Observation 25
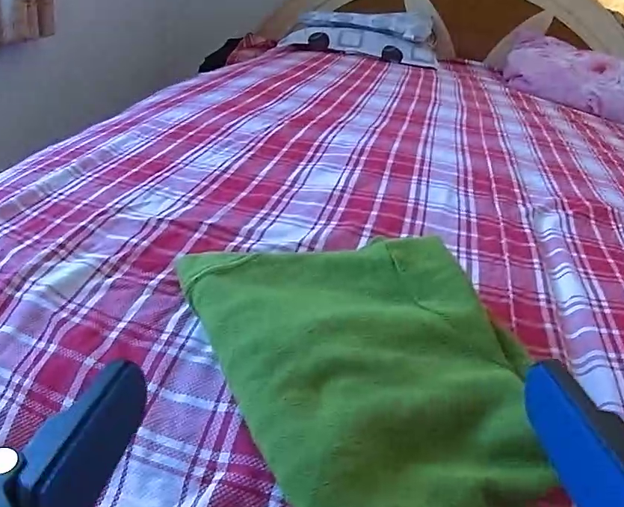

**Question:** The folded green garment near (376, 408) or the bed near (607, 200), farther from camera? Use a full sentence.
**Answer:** From the camera's viewpoint, the farther of the folded green garment near (376, 408) and the bed near (607, 200) is the bed.

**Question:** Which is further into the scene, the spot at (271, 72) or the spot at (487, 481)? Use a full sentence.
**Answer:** Comparing how far the spot at (271, 72) and the spot at (487, 481) are from the camera, the farther is the spot at (271, 72).

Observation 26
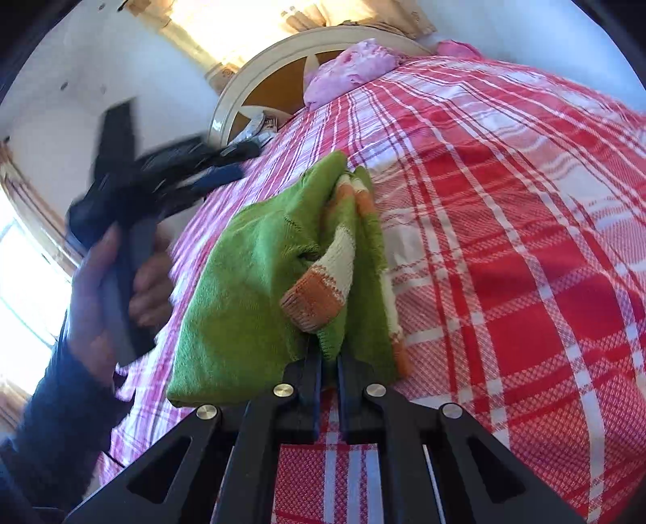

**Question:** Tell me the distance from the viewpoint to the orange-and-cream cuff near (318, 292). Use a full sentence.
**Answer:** Looking through the camera, the orange-and-cream cuff near (318, 292) is about 107 millimeters away.

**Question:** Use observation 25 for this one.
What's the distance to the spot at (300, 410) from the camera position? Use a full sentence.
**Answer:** Judging by eye, the spot at (300, 410) is 243 millimeters from the camera.

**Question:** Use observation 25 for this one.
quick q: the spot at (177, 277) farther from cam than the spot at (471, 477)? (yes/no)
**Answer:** yes

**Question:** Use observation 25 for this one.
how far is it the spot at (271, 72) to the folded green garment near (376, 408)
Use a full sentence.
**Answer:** The real-world distance between the spot at (271, 72) and the folded green garment near (376, 408) is approximately 1096 millimeters.

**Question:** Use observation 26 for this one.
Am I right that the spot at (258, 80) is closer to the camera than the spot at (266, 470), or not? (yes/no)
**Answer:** no

